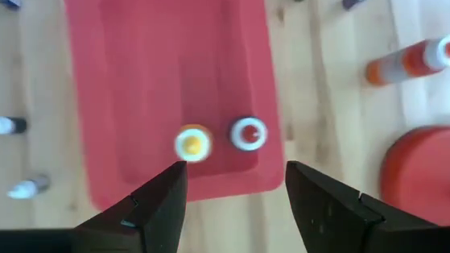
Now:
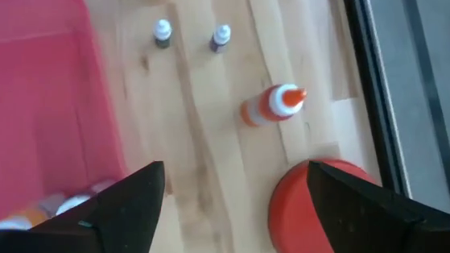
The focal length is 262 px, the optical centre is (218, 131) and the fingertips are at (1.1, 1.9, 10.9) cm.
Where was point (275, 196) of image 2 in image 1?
[390, 155]
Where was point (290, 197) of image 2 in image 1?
[412, 155]
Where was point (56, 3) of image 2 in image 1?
out of view
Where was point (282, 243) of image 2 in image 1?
[396, 195]
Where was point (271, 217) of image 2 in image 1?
[384, 174]
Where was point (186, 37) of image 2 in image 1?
out of view
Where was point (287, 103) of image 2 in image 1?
out of view
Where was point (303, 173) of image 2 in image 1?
[430, 134]
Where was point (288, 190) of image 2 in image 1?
[409, 149]
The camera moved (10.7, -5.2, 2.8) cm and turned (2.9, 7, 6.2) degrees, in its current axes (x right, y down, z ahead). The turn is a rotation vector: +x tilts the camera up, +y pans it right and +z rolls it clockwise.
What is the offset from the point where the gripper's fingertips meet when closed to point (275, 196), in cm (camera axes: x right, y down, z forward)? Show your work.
In image 1: (390, 155)
Lens distortion: small
Without the rotation = (390, 155) rotated by (-2.9, -7, -6.2) degrees = (350, 150)
Parallax in x = 350 - 275 = 75 px
Pixels from centre = 350 - 218 = 132 px
Depth = (focal length * move right - pixels from centre * move ahead) / parallax = (262 * 10.7 - 132 * 2.8) / 75 = (2803.4 - 369.6) / 75 = 2433.8 / 75 = 32.5 cm
Right of the camera = (x - centre x) * depth / focal length = (275 - 218) * 32.5 / 262 = 7.1 cm
Down from the camera = (y - centre y) * depth / focal length = (196 - 131) * 32.5 / 262 = 8.1 cm
Offset = (right, down, depth) - fingertips = (7.1, 8.1, 32.5) - (1.1, 1.9, 10.9) = (6.0, 6.2, 21.6) cm
Between the fingers? no
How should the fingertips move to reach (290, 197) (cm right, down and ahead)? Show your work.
In image 1: (412, 155)
Lens distortion: small
Without the rotation = (412, 155) rotated by (-2.9, -7, -6.2) degrees = (369, 148)
Parallax in x = 369 - 290 = 79 px
Pixels from centre = 369 - 218 = 151 px
Depth = (focal length * move right - pixels from centre * move ahead) / parallax = (262 * 10.7 - 151 * 2.8) / 79 = (2803.4 - 422.8) / 79 = 2380.6 / 79 = 30.1 cm
Right of the camera = (x - centre x) * depth / focal length = (290 - 218) * 30.1 / 262 = 8.3 cm
Down from the camera = (y - centre y) * depth / focal length = (197 - 131) * 30.1 / 262 = 7.6 cm
Offset = (right, down, depth) - fingertips = (8.3, 7.6, 30.1) - (1.1, 1.9, 10.9) = (7.2, 5.7, 19.2) cm
Between the fingers? no
